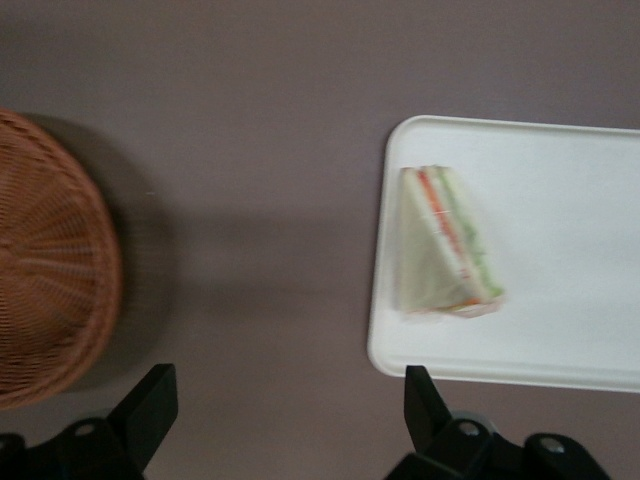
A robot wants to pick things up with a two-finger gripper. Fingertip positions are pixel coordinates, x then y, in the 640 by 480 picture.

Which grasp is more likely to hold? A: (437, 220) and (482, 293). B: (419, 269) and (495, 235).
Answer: B

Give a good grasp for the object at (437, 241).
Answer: [[436, 314], [502, 277]]

